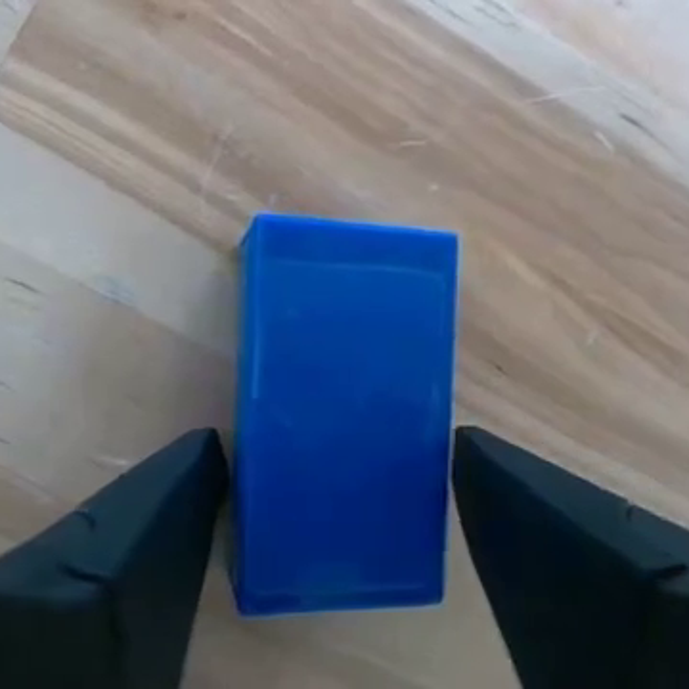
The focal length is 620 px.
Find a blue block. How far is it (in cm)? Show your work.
Pixel: (345, 356)
Edges: (336, 609), (351, 222)
Apparent span = sqrt((351 - 336)**2 + (609 - 222)**2) = 387 px
True span ~ 5.5 cm
Depth = focal length * true span / apparent span = 620 * 5.5 / 387 = 8.8 cm
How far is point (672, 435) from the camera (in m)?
0.117
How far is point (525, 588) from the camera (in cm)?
8.1
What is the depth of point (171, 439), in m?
0.099
